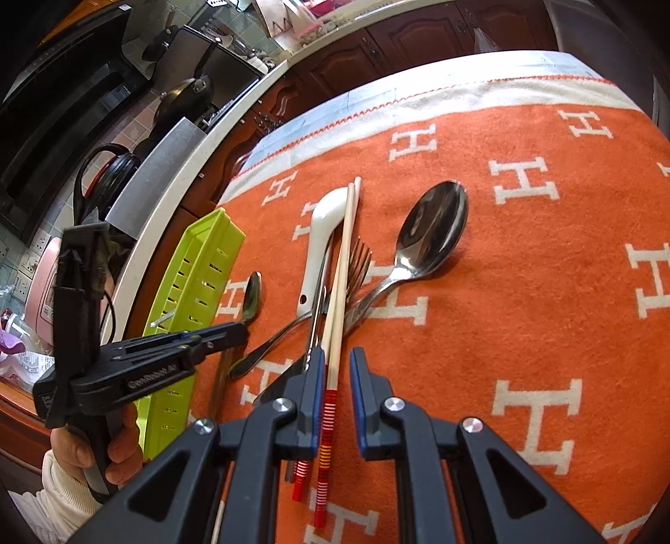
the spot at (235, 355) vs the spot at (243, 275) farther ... the spot at (243, 275)
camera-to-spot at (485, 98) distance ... 17.3 centimeters
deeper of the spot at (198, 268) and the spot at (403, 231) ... the spot at (198, 268)
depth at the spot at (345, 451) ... 12.1 centimeters
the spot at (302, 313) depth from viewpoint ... 18.2 centimeters
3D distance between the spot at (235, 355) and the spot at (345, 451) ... 13.3 centimeters
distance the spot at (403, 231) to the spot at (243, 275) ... 17.7 centimeters
